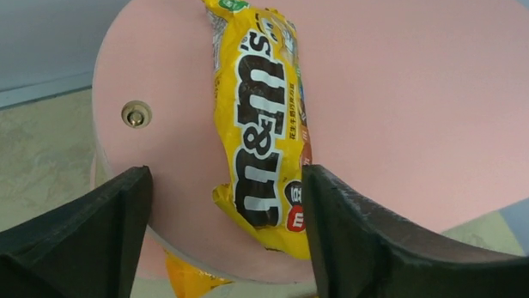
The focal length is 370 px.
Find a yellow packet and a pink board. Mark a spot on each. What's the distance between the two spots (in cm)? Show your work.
Yellow packet: pixel (259, 89), depth ≈ 15.1 cm
Pink board: pixel (453, 128), depth ≈ 23.3 cm
Offset across the image ≈ 12.8 cm
Depth offset = 23.3 − 15.1 = 8.2 cm
Distance = √(offset across the image² + depth offset²) = √(12.8² + 8.2²) = 15.2 cm
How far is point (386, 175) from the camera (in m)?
0.199
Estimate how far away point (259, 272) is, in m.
0.156
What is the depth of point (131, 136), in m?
0.159
